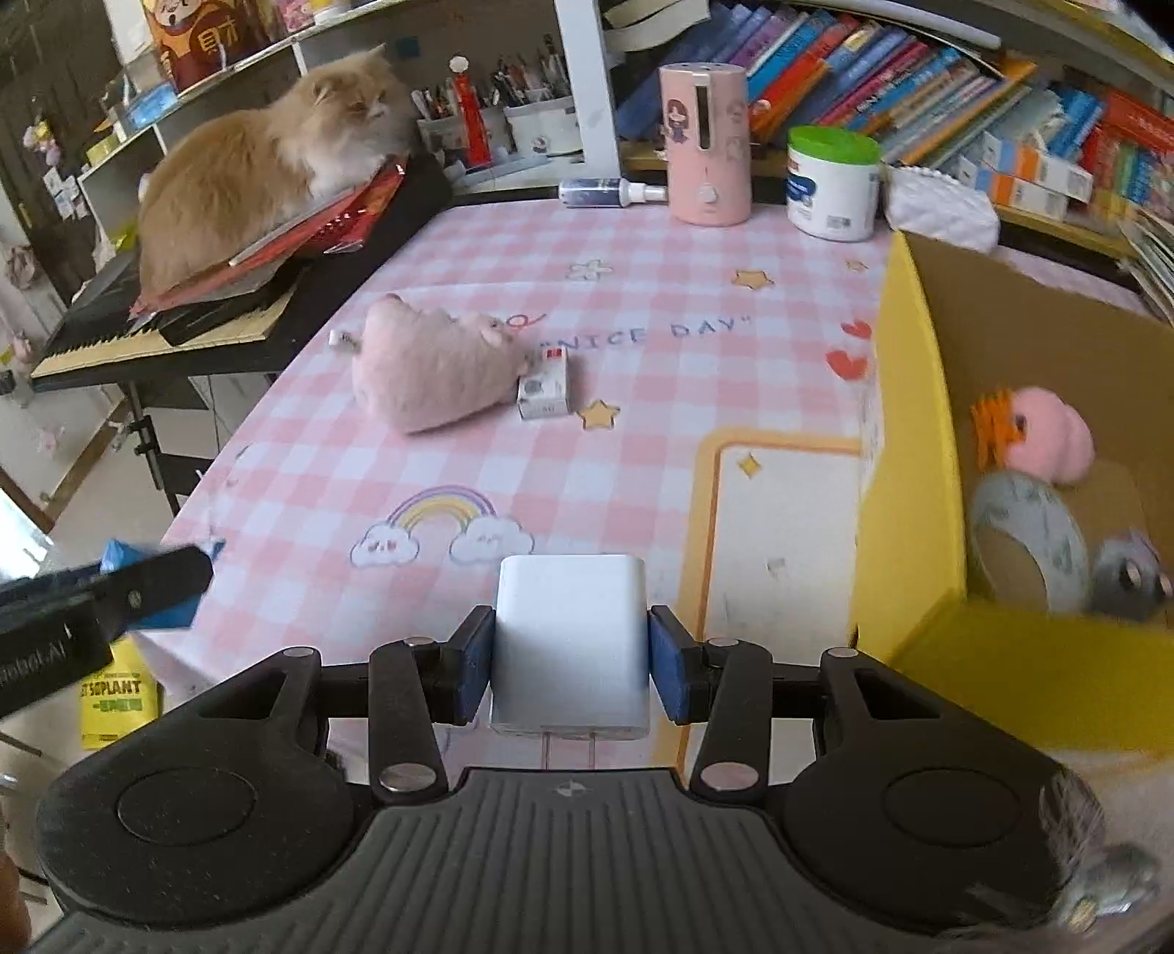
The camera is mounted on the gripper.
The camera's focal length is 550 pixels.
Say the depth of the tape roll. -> 21.6cm
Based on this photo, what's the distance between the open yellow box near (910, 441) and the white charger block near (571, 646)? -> 14.5cm
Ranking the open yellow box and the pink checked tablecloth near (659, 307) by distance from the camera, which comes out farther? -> The pink checked tablecloth
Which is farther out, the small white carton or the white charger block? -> The small white carton
